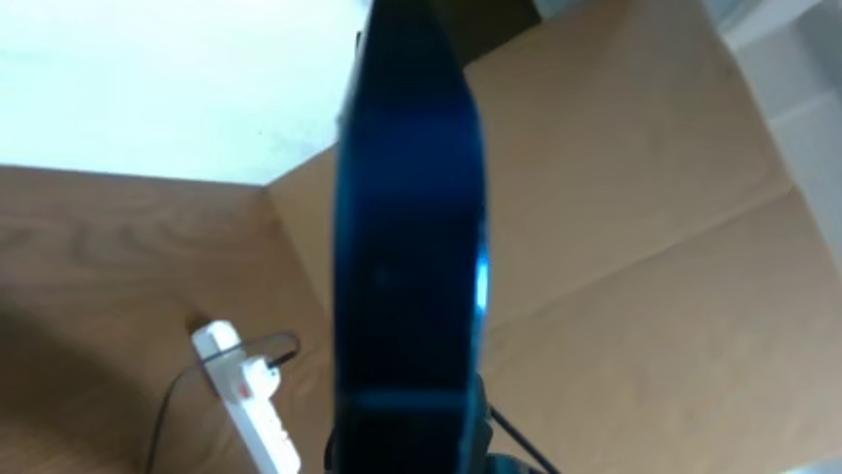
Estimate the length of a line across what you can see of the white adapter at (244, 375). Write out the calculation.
True size ~ 20.5 cm
Opposite edges: (216, 322), (296, 472)
Size in pixels = sqrt((296 - 216)**2 + (472 - 322)**2) = 170 px
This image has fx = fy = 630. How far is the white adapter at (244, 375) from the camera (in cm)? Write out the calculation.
Distance from the camera = focal length * true size / size in pixels = 630 * 20.5 / 170 = 76.0 cm
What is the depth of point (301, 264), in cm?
115.1
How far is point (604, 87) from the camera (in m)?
0.972
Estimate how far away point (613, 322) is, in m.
1.018
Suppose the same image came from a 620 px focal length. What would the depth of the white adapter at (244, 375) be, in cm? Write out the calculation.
Distance from the camera = focal length * true size / size in pixels = 620 * 20.5 / 170 = 74.8 cm
